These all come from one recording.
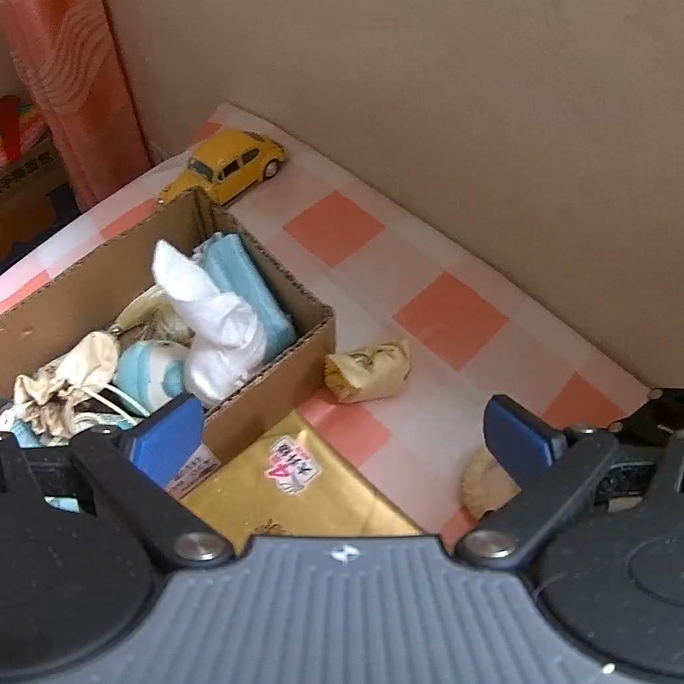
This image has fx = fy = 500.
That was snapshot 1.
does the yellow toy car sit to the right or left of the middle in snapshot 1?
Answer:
left
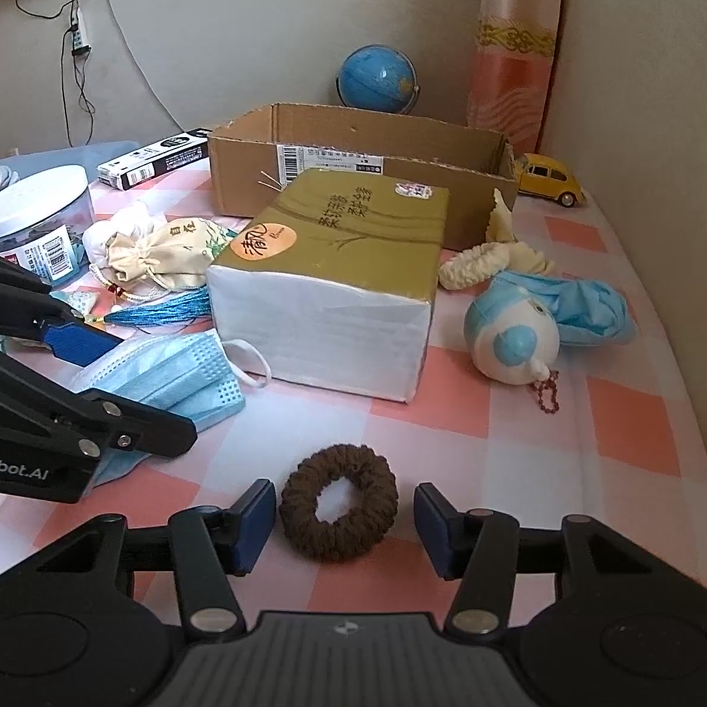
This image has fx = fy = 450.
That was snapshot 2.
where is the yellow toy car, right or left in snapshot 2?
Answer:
right
